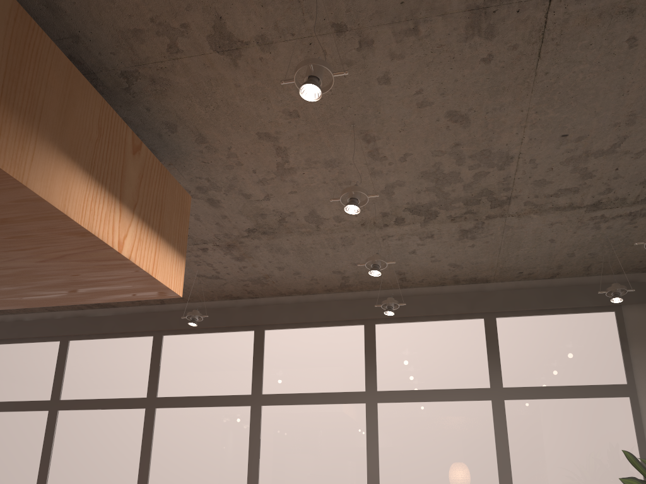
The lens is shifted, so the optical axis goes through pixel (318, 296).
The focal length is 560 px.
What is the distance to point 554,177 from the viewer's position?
317 cm

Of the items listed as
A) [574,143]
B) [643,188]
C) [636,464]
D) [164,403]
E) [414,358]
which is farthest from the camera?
[164,403]

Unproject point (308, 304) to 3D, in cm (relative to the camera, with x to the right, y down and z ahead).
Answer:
(-10, 7, 506)

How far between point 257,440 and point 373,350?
1271 millimetres

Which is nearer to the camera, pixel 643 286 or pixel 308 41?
pixel 308 41

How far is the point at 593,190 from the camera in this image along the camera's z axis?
3.30 m

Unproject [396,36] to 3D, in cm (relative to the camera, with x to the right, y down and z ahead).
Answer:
(31, -102, 219)

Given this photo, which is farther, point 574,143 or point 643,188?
point 643,188

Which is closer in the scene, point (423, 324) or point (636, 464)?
point (636, 464)

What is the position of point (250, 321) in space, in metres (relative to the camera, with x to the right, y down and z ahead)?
(-0.63, 0.23, 5.13)

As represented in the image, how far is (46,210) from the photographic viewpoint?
1.94 meters

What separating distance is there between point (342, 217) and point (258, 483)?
7.95ft

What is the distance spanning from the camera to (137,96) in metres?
2.55

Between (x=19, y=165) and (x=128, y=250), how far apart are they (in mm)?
648

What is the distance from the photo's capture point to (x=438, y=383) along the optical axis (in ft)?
15.2

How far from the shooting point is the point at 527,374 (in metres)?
4.49

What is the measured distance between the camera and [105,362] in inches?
212

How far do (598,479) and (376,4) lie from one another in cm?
371

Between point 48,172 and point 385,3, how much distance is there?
1343 millimetres

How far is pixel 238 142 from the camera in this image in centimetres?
287

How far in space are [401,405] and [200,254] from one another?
2043 mm

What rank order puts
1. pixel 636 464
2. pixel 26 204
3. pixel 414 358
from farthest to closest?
pixel 414 358, pixel 636 464, pixel 26 204

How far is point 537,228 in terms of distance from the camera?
379 centimetres
